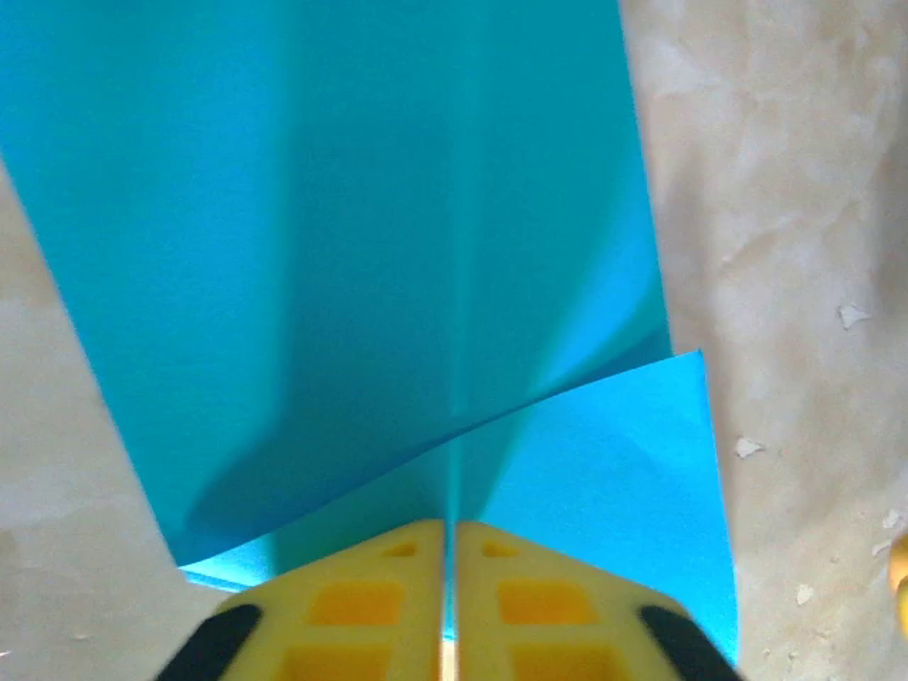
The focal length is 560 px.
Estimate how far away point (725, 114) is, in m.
0.121
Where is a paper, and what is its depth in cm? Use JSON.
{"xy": [355, 212], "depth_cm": 8.4}
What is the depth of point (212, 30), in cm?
7.3
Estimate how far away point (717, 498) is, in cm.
12.9
